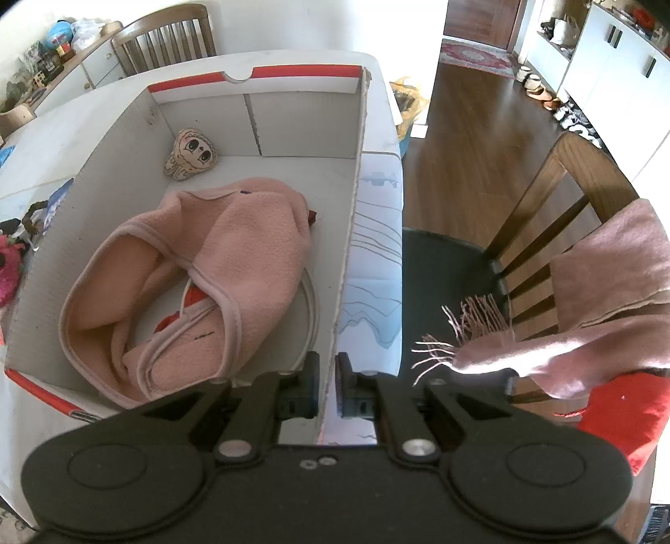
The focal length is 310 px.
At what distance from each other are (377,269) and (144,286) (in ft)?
0.598

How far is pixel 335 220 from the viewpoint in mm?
270

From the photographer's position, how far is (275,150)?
0.297 metres

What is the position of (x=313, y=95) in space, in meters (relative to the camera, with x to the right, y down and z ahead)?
(-0.013, -0.162, 0.229)

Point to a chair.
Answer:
(557, 218)

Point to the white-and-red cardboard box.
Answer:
(354, 176)

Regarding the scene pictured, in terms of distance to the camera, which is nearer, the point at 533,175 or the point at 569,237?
the point at 569,237

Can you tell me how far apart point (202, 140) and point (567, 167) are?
497 millimetres

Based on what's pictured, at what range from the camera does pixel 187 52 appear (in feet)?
2.865

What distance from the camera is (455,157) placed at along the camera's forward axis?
1.290 metres

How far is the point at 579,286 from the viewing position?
33.4 cm

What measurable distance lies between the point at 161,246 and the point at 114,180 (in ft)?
0.336

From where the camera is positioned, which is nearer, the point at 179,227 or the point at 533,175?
the point at 179,227

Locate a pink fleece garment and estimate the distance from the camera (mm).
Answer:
(235, 260), 197 mm

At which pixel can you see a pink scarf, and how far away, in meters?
(586,335), 0.288 meters

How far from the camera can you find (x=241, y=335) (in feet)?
0.528

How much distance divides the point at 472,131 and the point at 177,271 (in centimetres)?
165.9

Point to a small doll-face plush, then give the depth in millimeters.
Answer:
[191,155], 275 millimeters

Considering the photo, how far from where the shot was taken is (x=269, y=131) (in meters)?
0.273

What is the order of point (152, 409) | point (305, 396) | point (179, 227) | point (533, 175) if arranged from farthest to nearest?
1. point (533, 175)
2. point (179, 227)
3. point (305, 396)
4. point (152, 409)

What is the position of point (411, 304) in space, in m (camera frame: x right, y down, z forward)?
(0.152, 0.033, 0.568)

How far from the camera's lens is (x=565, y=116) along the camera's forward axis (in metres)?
1.399
